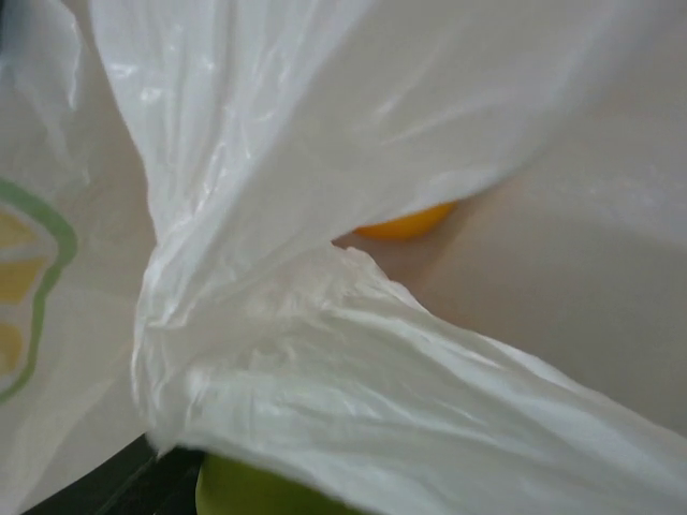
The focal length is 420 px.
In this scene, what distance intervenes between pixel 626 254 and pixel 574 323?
36mm

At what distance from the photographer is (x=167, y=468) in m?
0.07

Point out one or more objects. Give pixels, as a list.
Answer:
- green fruit (248,496)
- orange (408,223)

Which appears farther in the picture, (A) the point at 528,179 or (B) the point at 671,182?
(A) the point at 528,179

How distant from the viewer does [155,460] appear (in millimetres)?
65

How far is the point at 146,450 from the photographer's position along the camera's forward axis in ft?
0.22

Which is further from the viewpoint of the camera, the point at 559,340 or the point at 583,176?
the point at 583,176

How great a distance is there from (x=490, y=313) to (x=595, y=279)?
0.04 meters

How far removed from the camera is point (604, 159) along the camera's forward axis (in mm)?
192

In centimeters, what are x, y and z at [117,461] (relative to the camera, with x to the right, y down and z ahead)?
(-3.5, 3.1, 6.3)

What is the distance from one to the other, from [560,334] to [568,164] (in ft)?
0.28

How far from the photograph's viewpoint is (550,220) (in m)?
0.19

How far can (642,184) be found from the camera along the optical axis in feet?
0.59

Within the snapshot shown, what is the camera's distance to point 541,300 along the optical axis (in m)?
0.18

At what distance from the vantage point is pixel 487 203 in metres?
0.21

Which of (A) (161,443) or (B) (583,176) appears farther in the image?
(B) (583,176)

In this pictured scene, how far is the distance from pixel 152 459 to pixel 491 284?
0.16 metres

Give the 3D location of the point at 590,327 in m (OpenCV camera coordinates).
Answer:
(0.096, 0.028, 0.165)
